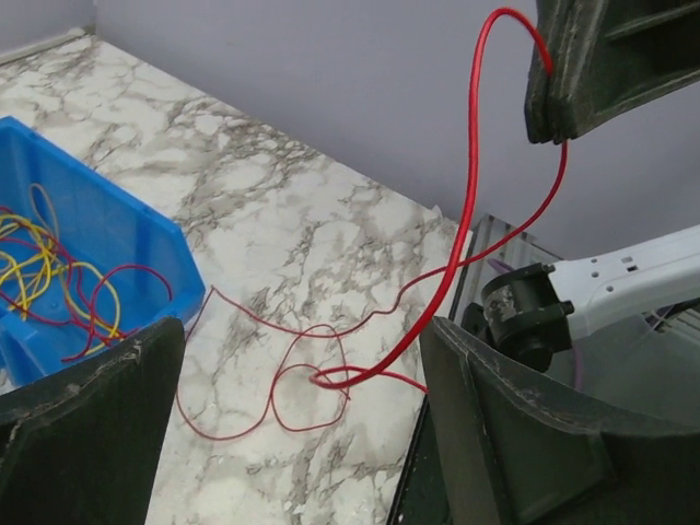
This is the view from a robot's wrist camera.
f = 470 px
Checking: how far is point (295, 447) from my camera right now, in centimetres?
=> 42.3 cm.
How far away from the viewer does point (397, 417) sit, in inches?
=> 18.9 in.
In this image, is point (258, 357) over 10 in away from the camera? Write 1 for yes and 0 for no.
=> 1
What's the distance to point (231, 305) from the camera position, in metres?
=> 0.501 m.
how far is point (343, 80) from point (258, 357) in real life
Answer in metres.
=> 0.455 m.
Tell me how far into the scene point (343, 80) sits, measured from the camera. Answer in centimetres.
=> 72.1 cm.
